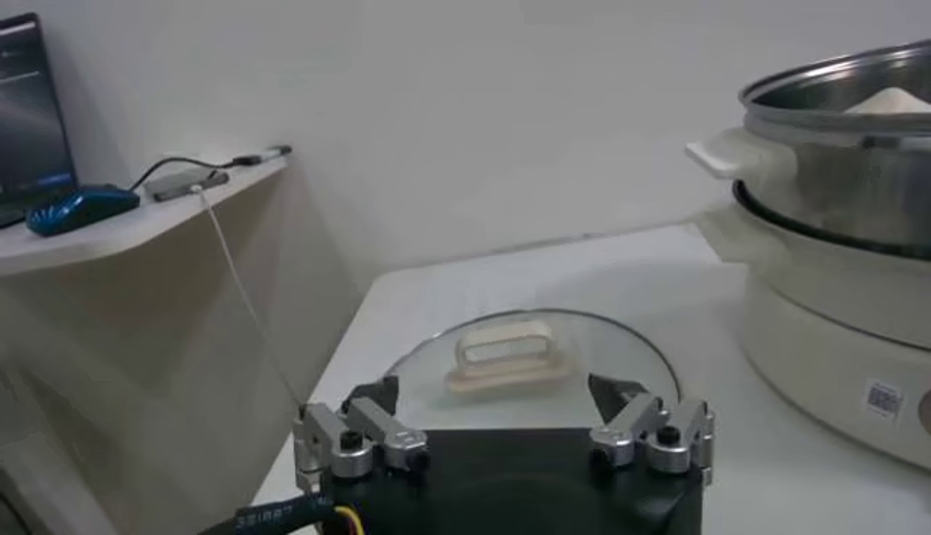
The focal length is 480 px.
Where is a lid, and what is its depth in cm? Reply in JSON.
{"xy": [496, 375], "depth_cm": 42.0}
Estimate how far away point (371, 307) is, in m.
0.66
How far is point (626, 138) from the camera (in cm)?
66.2
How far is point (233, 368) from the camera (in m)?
0.88
